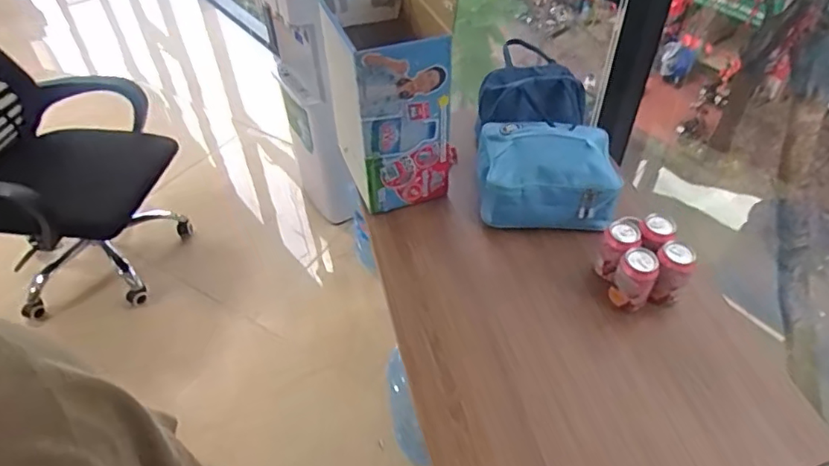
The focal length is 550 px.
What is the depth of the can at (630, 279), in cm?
95.8
